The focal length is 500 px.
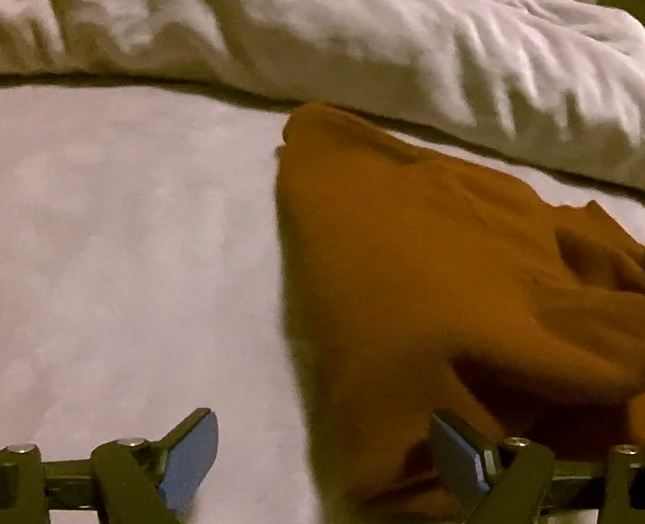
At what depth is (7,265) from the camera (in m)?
0.229

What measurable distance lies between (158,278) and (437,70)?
298 millimetres

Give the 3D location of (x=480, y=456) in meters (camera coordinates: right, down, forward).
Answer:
(0.035, 0.043, 0.102)

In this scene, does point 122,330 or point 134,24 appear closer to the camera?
point 122,330

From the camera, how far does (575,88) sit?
42.4cm

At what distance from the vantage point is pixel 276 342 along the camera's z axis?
0.792 ft

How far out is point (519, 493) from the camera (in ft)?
0.255

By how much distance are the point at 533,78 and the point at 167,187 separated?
34.2 centimetres

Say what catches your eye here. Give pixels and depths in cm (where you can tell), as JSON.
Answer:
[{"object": "purple bed sheet", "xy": [17, 271], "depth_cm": 22.8}, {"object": "rust-brown garment", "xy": [488, 295]}]

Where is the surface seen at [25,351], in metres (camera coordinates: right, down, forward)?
(-0.135, 0.038, 0.197)

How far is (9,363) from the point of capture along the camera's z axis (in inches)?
7.48

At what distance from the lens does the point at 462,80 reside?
1.365 feet

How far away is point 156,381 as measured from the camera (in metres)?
0.207

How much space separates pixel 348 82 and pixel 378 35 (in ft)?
0.160

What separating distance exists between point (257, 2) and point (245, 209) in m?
0.192

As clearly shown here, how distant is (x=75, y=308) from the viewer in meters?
0.223

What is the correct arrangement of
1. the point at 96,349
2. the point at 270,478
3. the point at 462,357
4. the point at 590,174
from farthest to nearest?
the point at 590,174
the point at 96,349
the point at 270,478
the point at 462,357

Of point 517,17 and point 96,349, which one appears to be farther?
point 517,17
